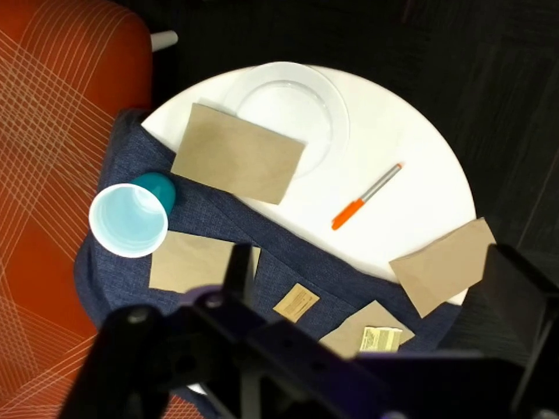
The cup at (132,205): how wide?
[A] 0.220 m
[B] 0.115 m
B
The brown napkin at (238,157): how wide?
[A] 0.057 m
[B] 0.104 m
B
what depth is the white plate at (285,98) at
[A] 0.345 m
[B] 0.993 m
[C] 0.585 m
C
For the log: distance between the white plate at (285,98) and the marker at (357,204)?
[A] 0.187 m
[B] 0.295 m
A
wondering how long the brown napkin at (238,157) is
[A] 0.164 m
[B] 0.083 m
A
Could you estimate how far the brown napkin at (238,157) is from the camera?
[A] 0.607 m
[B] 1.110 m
A
